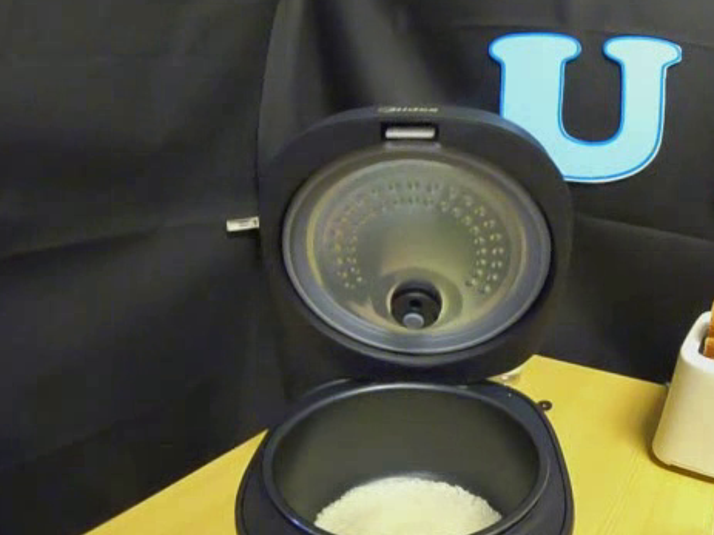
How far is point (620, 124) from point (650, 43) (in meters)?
0.177

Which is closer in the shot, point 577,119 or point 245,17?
point 577,119

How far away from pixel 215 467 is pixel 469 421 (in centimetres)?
33.0

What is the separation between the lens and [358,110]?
0.319 m

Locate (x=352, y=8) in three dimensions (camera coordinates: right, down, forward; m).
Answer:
(-0.051, -0.634, 0.929)

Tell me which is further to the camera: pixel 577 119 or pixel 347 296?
pixel 577 119

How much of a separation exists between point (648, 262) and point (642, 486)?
428mm

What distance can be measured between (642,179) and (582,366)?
1.252 feet

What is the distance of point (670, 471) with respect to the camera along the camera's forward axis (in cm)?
43.3

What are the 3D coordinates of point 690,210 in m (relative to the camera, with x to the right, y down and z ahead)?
(0.508, -0.124, 0.641)

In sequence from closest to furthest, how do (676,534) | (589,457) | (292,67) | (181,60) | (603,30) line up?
(676,534), (589,457), (603,30), (181,60), (292,67)

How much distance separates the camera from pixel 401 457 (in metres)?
0.411

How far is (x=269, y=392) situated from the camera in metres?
1.094

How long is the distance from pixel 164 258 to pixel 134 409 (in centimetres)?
31.9

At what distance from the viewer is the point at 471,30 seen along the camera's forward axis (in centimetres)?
82.1

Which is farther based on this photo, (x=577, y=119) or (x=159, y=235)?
(x=159, y=235)

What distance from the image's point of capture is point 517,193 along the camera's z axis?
311 mm

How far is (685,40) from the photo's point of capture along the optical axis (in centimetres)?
59.4

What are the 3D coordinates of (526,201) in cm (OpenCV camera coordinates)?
(11.0, -5.3, 31.3)

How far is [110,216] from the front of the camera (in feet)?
2.600

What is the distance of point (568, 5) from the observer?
2.289ft

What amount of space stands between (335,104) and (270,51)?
0.747 feet

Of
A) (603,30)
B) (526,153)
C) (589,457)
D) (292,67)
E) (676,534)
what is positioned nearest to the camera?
(526,153)
